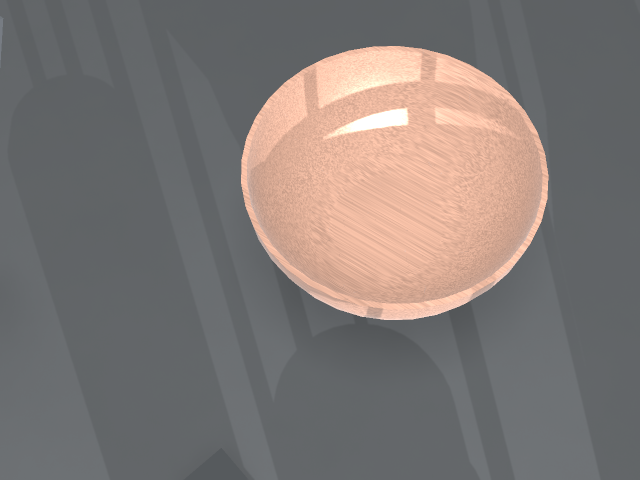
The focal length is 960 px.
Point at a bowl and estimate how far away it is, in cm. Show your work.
Pixel: (394, 181)
Edges: (257, 236), (533, 125)
Span in pixels = √((533 − 257)² + (236 − 125)²) = 297 px
Physical span ≈ 15.8 cm
Depth = focal length × physical span / span in pixels = 960 × 15.8 / 297 = 51.1 cm
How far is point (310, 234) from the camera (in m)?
0.54
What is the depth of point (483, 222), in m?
0.54
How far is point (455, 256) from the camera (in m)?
0.54
